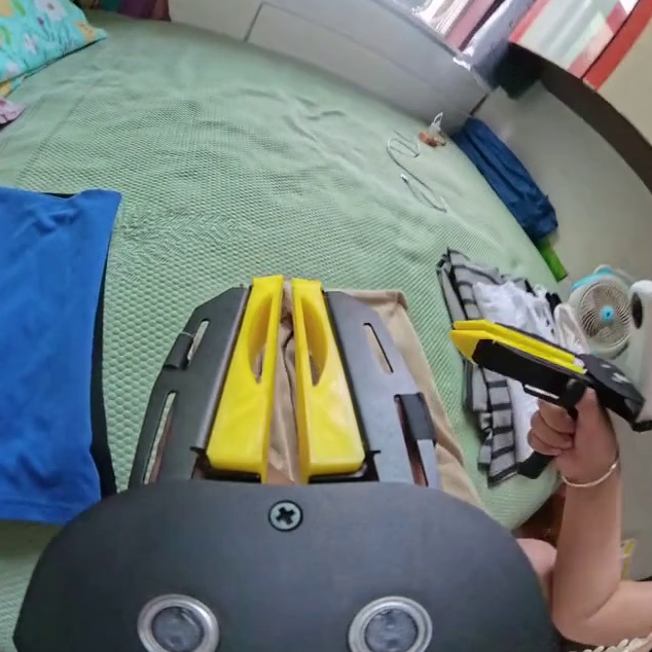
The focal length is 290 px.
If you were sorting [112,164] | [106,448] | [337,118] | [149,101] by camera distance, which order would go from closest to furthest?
[106,448], [112,164], [149,101], [337,118]

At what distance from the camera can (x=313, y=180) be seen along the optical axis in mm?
631

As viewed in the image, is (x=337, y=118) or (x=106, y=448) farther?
(x=337, y=118)

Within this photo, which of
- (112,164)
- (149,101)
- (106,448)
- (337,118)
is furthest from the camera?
(337,118)

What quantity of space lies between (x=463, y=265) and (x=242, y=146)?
610mm

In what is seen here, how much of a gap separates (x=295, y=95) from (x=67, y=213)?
1.021m

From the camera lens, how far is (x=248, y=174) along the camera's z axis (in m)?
0.525

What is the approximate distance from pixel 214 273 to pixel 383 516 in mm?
399

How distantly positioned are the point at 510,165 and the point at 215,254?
2.055 m

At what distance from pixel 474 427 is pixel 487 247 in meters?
0.745

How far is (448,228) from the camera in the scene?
2.872ft

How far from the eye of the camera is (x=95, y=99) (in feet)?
1.371

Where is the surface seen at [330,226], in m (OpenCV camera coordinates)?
(0.012, -0.206, 0.577)

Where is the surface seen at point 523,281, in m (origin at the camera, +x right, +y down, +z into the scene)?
(0.601, -0.119, 0.756)

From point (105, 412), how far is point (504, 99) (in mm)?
2813

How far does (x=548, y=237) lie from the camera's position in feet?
5.055

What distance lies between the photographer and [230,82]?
724mm

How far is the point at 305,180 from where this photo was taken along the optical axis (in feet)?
2.022

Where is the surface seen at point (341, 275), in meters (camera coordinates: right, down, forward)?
(0.030, -0.094, 0.527)

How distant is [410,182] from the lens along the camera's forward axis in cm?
95.1

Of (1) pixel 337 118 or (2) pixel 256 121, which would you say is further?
(1) pixel 337 118

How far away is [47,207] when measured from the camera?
0.266 meters

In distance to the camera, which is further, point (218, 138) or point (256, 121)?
point (256, 121)
